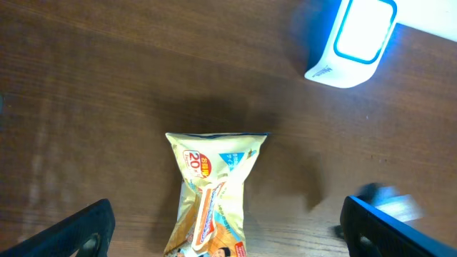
- Tell me the sideways offset of the orange-and-white packet at pixel (216,156) relative to the end effector.
- Left by 0.014 meters
- What is the depth gap between the gripper fingertips and the orange-and-white packet at pixel (216,156), along the approach direction only?
- ~0.157 meters
